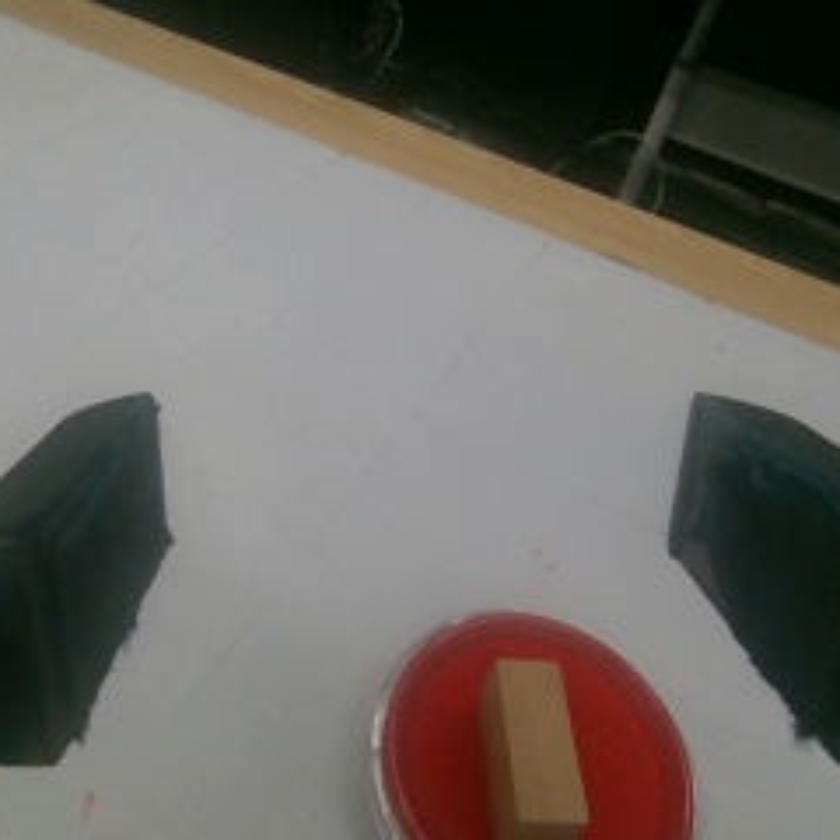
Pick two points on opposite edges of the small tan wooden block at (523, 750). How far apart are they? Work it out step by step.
True size ≈ 1.8 cm
Opposite edges: (488, 755), (572, 745)
Size in the image = √((572 - 488)² + (755 - 745)²) = 85 px
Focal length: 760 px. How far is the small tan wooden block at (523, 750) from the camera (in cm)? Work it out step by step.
Distance from the camera = focal length × true size / size in the image = 760 × 1.8 / 85 = 16.1 cm
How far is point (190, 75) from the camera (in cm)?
48.7
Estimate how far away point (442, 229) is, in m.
0.367
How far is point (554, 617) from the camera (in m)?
0.227
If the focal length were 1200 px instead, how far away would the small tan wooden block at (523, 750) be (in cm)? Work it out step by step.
Distance from the camera = focal length × true size / size in the image = 1200 × 1.8 / 85 = 25.4 cm
